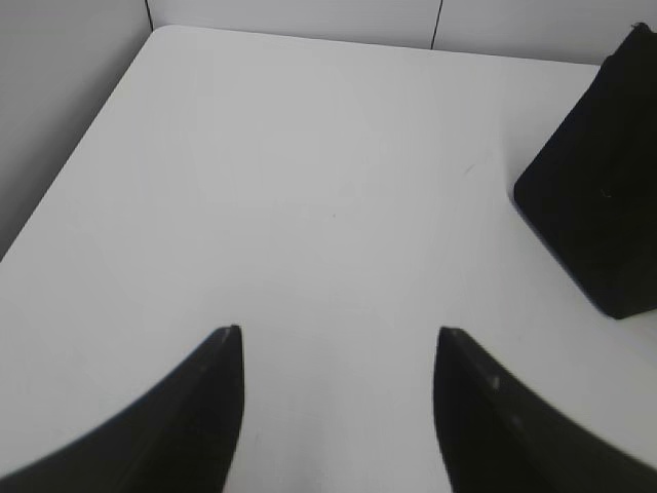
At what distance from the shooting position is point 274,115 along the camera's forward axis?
563 mm

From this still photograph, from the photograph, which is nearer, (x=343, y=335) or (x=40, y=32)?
(x=343, y=335)

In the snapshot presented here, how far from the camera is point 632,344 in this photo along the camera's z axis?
39.3cm

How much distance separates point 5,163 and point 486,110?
19.60 inches

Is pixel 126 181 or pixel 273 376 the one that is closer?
pixel 273 376

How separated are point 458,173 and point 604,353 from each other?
0.699 feet

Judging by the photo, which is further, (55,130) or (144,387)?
(55,130)

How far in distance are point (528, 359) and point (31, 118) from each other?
48.7cm

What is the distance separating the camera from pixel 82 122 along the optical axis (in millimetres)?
562

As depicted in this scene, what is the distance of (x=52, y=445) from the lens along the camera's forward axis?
32.2 centimetres

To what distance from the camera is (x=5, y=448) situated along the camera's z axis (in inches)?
12.57

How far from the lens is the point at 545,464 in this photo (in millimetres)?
68

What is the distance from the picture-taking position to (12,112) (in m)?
0.459

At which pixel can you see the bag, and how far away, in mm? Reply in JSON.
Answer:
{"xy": [601, 196], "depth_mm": 396}

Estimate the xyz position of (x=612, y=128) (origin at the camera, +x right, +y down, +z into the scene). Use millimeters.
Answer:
(211, -75, 378)

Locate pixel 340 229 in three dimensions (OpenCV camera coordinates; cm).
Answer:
(1.1, 0.0, 45.6)

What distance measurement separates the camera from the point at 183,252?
42.9 cm

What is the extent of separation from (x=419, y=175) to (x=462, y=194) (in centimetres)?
4.7
